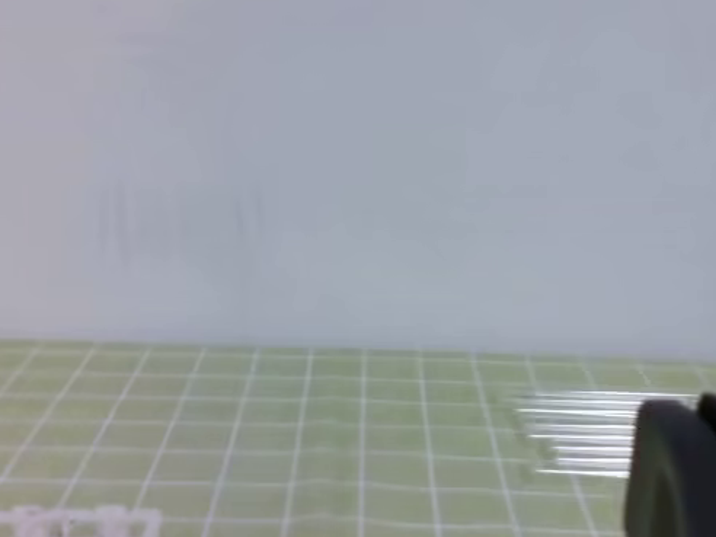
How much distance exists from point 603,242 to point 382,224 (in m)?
0.191

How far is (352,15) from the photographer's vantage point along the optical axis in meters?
0.700

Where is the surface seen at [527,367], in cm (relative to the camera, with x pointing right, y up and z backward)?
(14.6, -8.5, -75.9)

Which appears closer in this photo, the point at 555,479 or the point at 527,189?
the point at 555,479

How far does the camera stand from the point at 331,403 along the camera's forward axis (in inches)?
27.09

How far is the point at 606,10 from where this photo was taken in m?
0.695

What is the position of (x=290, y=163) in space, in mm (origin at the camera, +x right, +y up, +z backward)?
(-57, 88, -746)

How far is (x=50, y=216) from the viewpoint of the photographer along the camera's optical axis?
76.8cm

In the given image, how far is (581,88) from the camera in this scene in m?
0.718

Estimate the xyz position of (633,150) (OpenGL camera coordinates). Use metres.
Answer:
(0.228, 0.097, -0.736)

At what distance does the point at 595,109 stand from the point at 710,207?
13.2cm

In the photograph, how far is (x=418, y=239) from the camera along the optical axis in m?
0.768

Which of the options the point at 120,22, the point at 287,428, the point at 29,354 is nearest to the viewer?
the point at 287,428

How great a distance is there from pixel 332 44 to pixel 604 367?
356 mm

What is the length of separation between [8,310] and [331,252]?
296 millimetres

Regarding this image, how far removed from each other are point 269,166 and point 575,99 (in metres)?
0.257

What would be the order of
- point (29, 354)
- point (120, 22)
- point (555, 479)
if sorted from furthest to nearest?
point (29, 354)
point (120, 22)
point (555, 479)

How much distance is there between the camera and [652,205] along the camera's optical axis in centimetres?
75.2

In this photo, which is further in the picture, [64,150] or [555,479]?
[64,150]

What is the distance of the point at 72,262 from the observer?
0.783 metres

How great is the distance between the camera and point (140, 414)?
0.665m

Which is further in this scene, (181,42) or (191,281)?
(191,281)

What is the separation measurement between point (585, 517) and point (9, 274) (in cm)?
52.9
